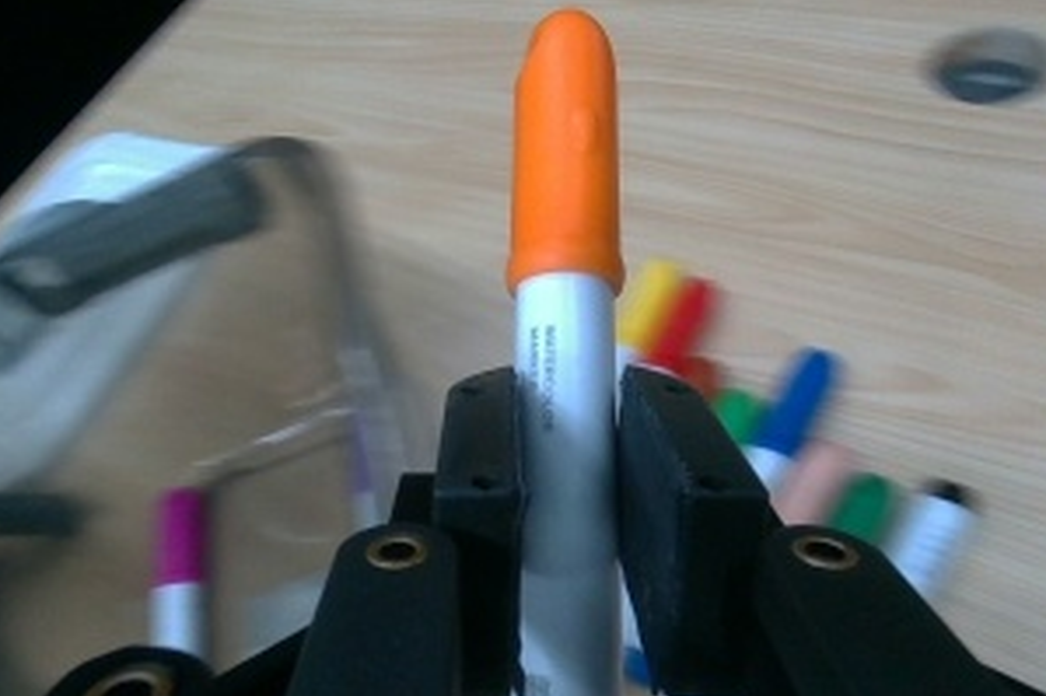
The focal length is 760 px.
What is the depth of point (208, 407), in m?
0.373
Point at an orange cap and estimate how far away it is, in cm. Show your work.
Pixel: (564, 155)
Edge pixels: (516, 150), (617, 150)
Span in the image = 617 − 516 = 101 px
Real span ≈ 1.6 cm
Distance = focal length × real span / span in the image = 760 × 1.6 / 101 = 12.0 cm
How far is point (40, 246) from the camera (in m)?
0.262
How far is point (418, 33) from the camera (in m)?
0.478
